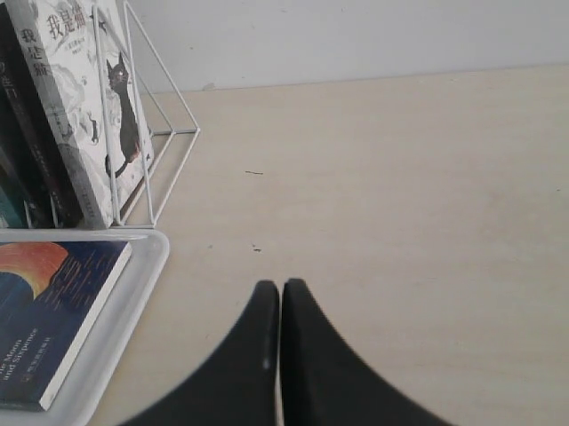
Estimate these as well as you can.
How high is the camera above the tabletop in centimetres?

26.7 cm

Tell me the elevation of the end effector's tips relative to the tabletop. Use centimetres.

17.0 cm

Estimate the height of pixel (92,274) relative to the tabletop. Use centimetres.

1.6 cm

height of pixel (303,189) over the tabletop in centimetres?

0.0 cm

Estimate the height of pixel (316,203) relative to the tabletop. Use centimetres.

0.0 cm

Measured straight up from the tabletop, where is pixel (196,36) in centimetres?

8.2 cm

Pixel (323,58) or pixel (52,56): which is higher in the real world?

Pixel (52,56)

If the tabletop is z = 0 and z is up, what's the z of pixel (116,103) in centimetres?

9.8 cm

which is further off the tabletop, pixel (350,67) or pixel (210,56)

Pixel (210,56)

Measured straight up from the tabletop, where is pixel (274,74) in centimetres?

1.9 cm

